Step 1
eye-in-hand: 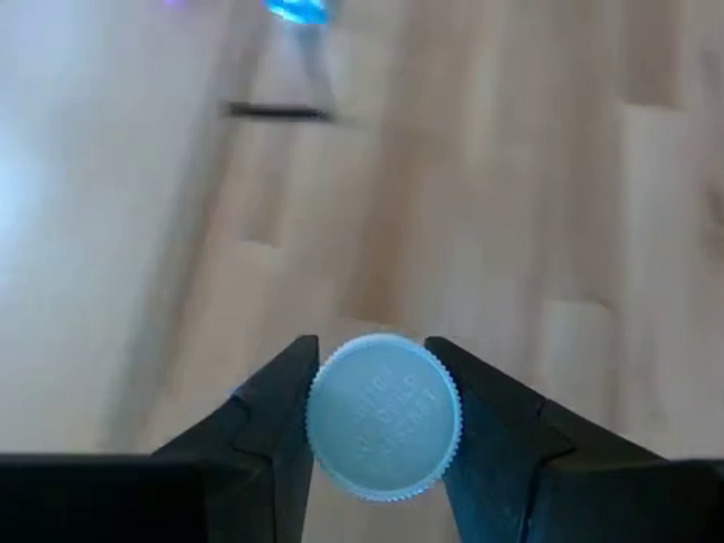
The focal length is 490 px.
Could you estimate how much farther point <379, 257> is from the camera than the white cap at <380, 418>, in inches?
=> 9.8 in.
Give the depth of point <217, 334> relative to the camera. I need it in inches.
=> 12.6 in.
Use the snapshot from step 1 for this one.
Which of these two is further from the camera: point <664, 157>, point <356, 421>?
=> Point <664, 157>.
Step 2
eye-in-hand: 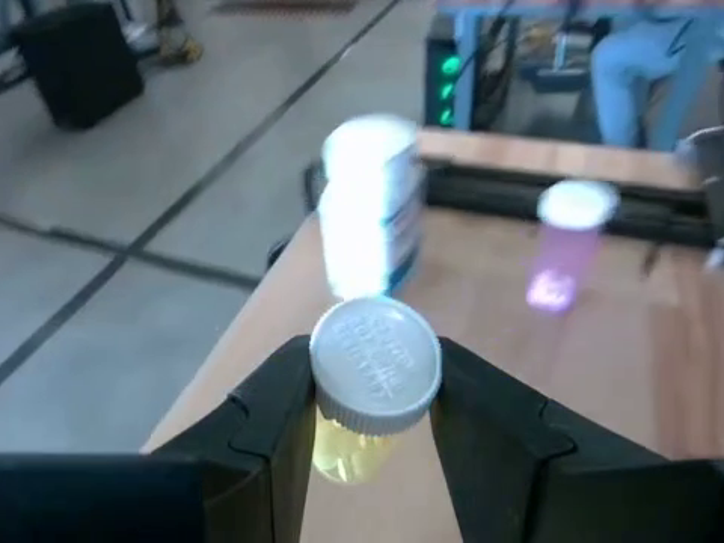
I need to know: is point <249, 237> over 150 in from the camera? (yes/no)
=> No.
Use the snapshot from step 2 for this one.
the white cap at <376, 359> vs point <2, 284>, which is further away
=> Point <2, 284>.
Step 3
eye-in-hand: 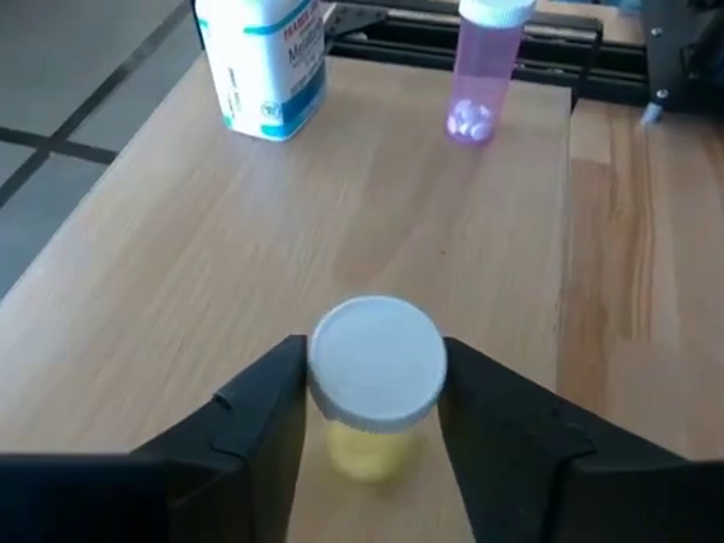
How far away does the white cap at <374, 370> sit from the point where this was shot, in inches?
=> 3.6 in.
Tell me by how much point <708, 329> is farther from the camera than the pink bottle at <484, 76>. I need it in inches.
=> 5.1 in.
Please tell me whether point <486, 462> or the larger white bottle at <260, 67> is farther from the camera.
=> The larger white bottle at <260, 67>.
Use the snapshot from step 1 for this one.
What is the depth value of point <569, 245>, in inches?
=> 12.2 in.
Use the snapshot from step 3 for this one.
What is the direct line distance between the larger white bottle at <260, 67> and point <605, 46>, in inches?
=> 17.1 in.
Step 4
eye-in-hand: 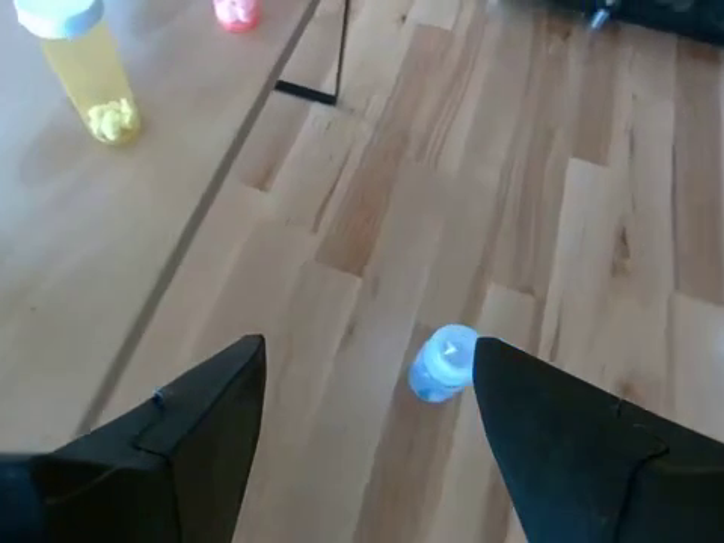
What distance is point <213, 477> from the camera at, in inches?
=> 2.8 in.
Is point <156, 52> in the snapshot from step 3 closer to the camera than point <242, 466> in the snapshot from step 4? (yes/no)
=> No.
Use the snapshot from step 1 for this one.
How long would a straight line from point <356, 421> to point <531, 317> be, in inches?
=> 9.6 in.
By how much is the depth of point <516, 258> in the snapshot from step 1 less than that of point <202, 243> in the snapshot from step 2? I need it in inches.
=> 62.4 in.
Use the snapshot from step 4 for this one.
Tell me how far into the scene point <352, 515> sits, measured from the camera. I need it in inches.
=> 11.3 in.
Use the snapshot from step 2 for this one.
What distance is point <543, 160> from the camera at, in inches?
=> 24.4 in.
